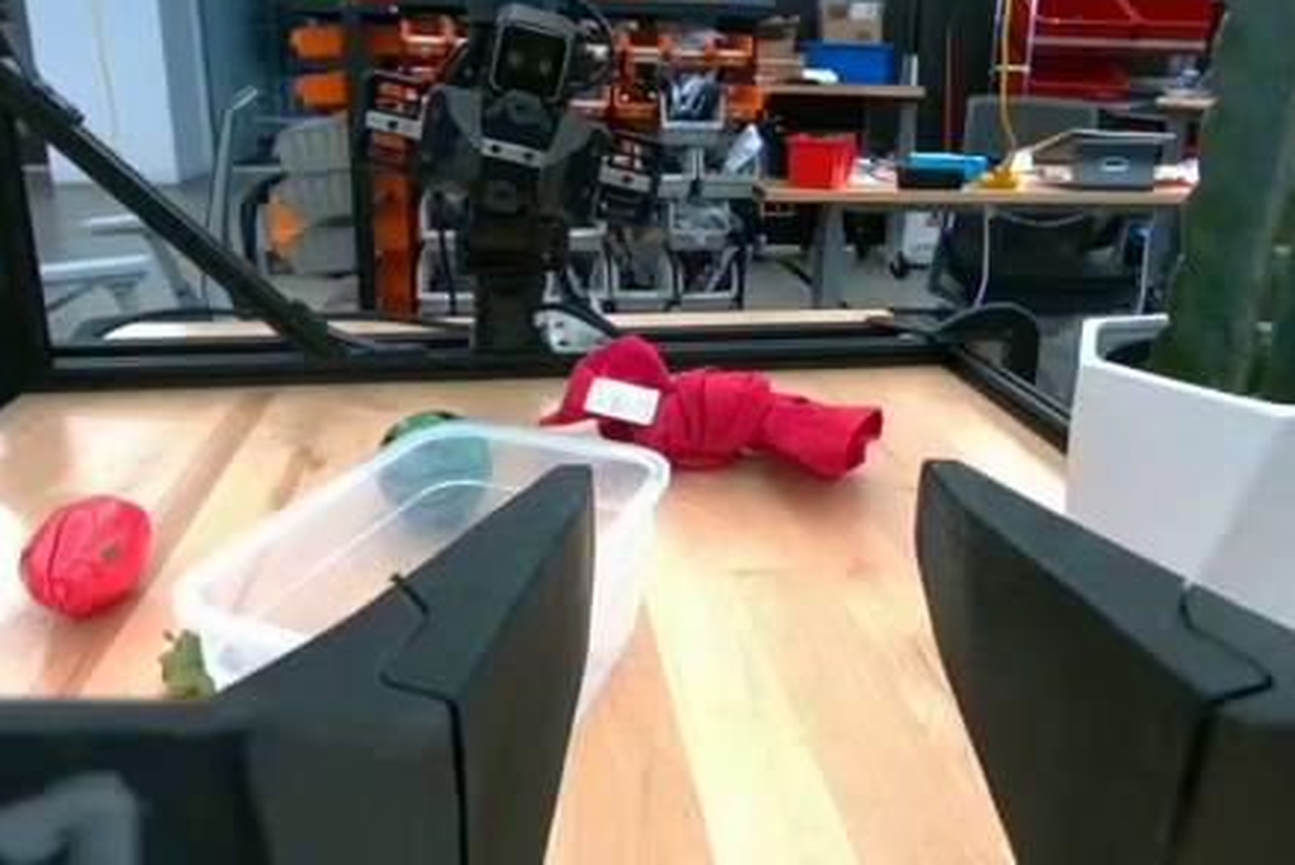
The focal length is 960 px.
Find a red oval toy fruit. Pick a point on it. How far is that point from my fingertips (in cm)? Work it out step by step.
Where the fingertips would meet: pixel (754, 501), depth: about 10.9 cm
Red oval toy fruit: pixel (84, 556), depth: about 41.3 cm
Forward = object depth - fingertip depth = 41.3 - 10.9 = 30.4 cm
Right of the fingertips: about -26.3 cm
Down from the fingertips: about 7.6 cm
Distance = sqrt(forward^2 + right^2 + down^2) = sqrt(30.4^2 + (-26.3)^2 + 7.6^2) = 40.9 cm
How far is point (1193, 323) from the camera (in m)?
0.38
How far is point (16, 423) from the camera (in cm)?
64.3
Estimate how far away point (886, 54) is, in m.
4.95
